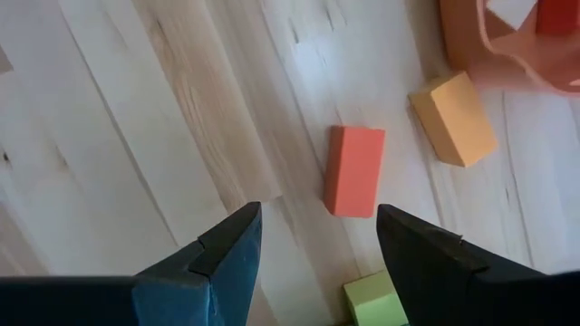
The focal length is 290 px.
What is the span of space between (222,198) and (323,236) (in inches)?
3.31

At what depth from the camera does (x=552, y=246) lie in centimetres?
25.5

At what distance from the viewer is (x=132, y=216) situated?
213mm

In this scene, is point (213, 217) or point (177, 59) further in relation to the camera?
point (213, 217)

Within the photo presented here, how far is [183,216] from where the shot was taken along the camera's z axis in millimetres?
217

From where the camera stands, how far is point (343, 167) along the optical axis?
0.191 metres

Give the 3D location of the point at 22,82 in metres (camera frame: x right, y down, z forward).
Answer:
(-0.179, -0.054, 0.191)

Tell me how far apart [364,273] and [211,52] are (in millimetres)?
206

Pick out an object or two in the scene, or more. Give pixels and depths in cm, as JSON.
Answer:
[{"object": "orange-tan block", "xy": [454, 118], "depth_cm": 19.6}, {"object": "yellow-green block", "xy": [373, 299], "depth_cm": 21.3}, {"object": "red bar", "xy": [353, 169], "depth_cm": 19.2}]

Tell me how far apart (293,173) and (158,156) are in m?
0.098

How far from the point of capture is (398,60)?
0.702 ft

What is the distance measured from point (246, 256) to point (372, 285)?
178 millimetres

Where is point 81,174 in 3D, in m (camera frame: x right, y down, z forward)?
(-0.150, 0.007, 0.204)

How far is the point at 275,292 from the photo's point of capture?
0.771ft

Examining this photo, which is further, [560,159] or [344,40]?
[560,159]

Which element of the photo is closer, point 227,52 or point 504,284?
point 504,284

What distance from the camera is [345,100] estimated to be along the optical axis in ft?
0.706

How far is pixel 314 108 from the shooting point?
0.701ft
